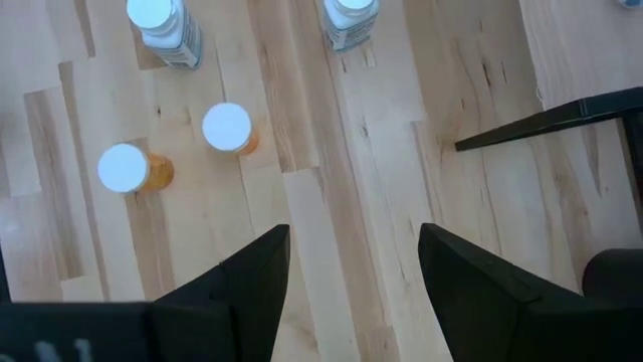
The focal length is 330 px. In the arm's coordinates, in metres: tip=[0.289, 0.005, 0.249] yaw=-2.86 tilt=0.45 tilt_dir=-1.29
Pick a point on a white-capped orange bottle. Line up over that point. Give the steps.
White-capped orange bottle: pixel (135, 171)
Where the gripper would land: (335, 221)
Offset right in the image ~ -0.185 m
Offset up in the image ~ 0.046 m
Image right, in the arm's axes = (cos(yaw), sin(yaw)) = (cos(-2.86), sin(-2.86)) = (-0.961, -0.278)
Image up, in the arm's axes = (-sin(yaw), cos(yaw)) = (0.278, -0.961)
Move = offset right * image right + offset up * image up = -0.185 * (-0.961, -0.278) + 0.046 * (0.278, -0.961) = (0.191, 0.007) m
New position = tip + move = (0.289, 0.005) + (0.191, 0.007) = (0.480, 0.012) m
Length of the move = sqrt(0.191**2 + 0.007**2) = 0.191 m
Lined up before moving (within 0.02 m)? 0.191 >= 0.02, so no
